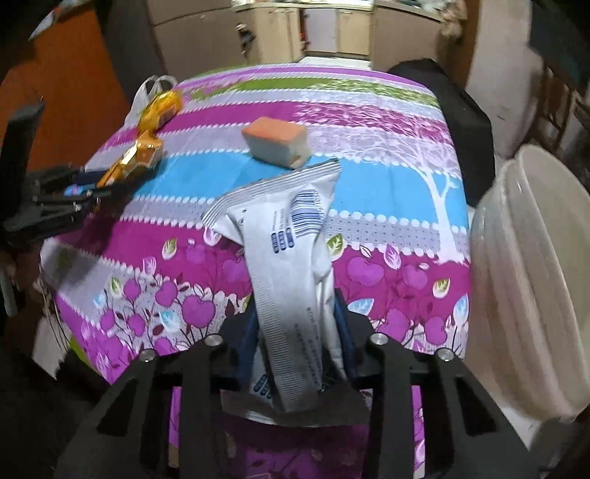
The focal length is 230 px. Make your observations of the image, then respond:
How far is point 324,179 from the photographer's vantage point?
118mm

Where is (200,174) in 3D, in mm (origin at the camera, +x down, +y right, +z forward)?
(-65, -92, 194)

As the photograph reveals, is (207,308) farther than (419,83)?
No

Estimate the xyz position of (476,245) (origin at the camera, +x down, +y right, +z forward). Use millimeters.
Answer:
(2, 133, 129)

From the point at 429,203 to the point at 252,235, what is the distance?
0.14m

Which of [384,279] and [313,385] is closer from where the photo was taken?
[313,385]

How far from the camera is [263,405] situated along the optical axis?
0.09 meters

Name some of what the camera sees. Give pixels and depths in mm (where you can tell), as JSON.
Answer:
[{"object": "white plastic wrapper", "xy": [291, 258], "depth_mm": 99}, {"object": "white bucket", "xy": [531, 280]}]

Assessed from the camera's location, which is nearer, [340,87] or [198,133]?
[198,133]

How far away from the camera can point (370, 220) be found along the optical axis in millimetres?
152

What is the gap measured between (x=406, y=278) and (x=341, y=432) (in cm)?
9.9

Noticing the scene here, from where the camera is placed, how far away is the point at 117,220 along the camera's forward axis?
176 mm

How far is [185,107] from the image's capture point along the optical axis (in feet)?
0.99

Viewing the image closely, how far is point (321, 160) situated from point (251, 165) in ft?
0.20

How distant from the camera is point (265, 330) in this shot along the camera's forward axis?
3.63 inches

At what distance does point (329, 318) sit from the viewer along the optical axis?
97mm

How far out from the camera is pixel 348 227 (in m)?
0.15

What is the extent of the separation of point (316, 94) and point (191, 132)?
179 mm
